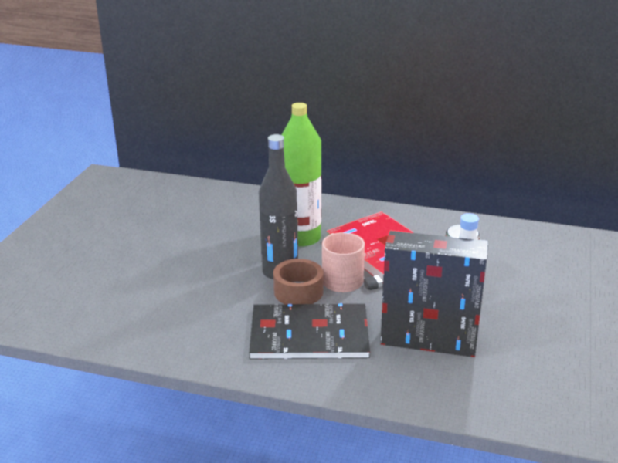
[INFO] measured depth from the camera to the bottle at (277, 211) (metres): 1.61
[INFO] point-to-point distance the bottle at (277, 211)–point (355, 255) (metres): 0.18
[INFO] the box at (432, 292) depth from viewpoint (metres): 1.43
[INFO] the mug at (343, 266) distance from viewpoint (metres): 1.62
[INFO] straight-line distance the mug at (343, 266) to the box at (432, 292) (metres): 0.25
